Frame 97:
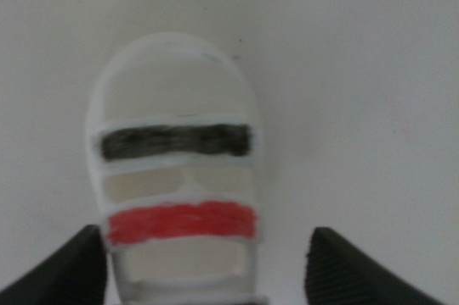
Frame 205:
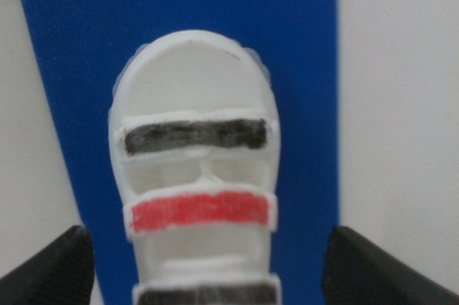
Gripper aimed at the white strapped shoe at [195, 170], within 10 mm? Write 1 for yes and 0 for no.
0
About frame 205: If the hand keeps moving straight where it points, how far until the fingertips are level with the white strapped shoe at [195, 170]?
7 mm
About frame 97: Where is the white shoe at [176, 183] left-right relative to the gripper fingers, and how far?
left by 10 mm
